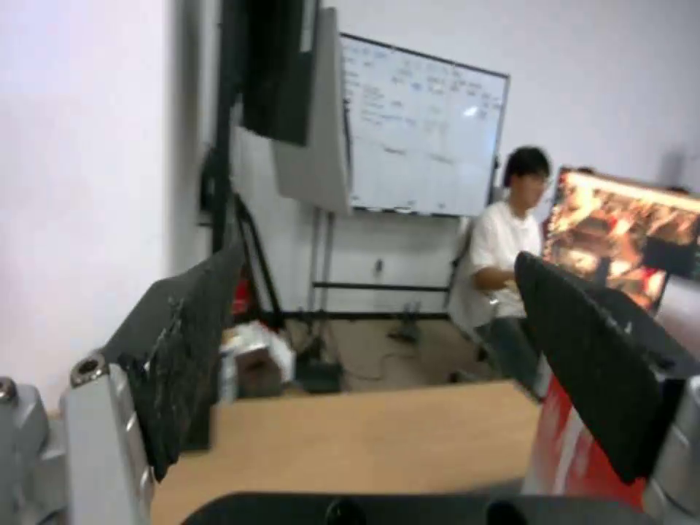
(1) How far off is pixel [362, 159] from pixel [429, 177]?
[a] 0.62 m
[b] 1.17 m
Solution: [a] 0.62 m
(2) How far off is pixel [569, 372] from pixel [60, 230]?
[a] 0.18 m
[b] 0.35 m
[c] 0.68 m
Solution: [c] 0.68 m
(3) How far off is pixel [426, 142] from pixel [573, 42]?
[a] 0.22 m
[b] 0.80 m
[c] 0.42 m
[d] 1.55 m
Solution: [d] 1.55 m
(4) Quick one: depth of pixel [426, 142]?
[a] 3.00 m
[b] 5.02 m
[c] 1.80 m
Solution: [a] 3.00 m
